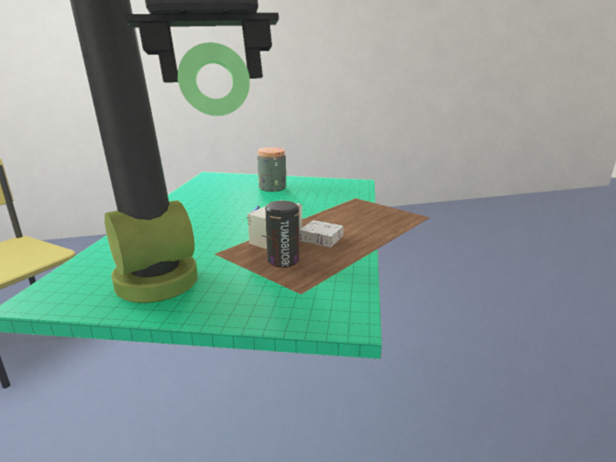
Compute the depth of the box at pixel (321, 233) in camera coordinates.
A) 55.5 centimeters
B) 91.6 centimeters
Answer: B) 91.6 centimeters
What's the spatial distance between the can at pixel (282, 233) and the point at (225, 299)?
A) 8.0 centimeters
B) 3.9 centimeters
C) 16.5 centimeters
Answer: C) 16.5 centimeters
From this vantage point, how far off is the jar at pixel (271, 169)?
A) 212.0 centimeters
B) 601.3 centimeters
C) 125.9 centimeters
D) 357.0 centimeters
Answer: C) 125.9 centimeters
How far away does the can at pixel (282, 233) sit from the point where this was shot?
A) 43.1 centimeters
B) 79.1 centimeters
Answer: B) 79.1 centimeters
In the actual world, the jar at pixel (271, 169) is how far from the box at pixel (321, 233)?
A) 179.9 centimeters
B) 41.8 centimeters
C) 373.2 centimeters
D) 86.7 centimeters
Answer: B) 41.8 centimeters
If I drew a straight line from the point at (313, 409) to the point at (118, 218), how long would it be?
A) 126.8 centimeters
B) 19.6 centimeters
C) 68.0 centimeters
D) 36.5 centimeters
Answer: A) 126.8 centimeters
